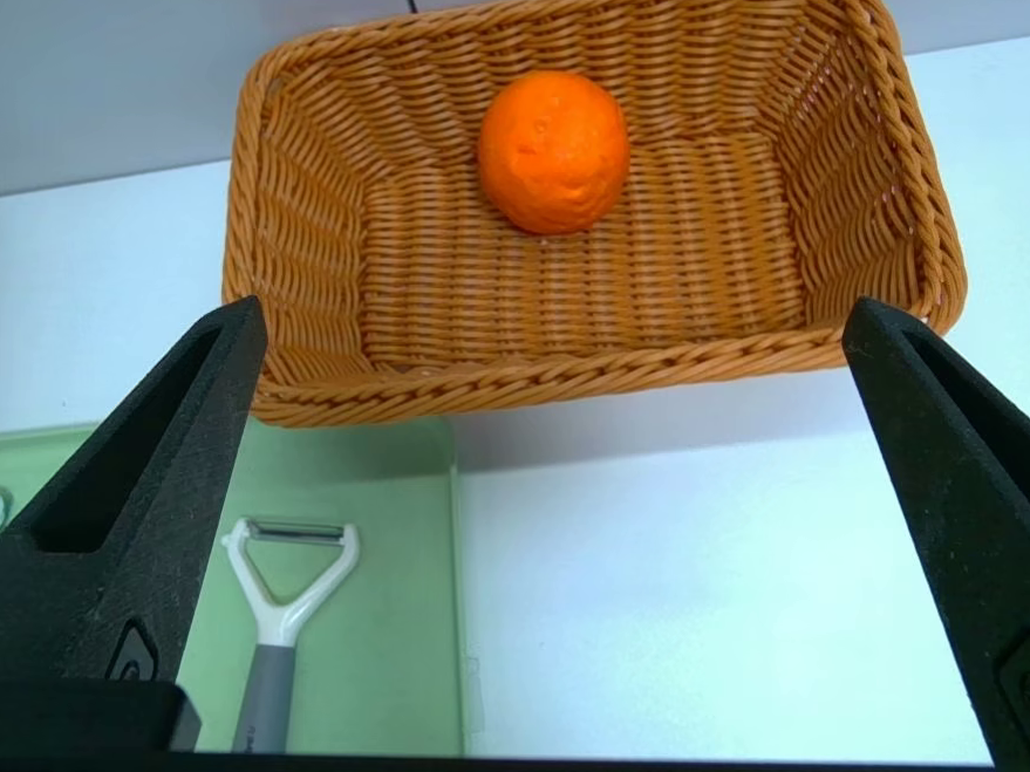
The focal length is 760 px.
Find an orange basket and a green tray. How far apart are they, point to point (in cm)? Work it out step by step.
Orange basket: at (441, 313), depth ≈ 39.2 cm
Green tray: at (368, 475), depth ≈ 38.2 cm
Offset in the image plane ≈ 8.9 cm
Depth offset = 39.2 - 38.2 = 1.0 cm
Straight-line distance = √(offset in the image plane² + depth offset²) = √(8.9² + 1.0²) = 9.0 cm
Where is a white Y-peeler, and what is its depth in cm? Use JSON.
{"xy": [279, 617], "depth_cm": 35.0}
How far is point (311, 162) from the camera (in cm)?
39.0
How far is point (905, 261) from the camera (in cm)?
29.5
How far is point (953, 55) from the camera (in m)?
0.420
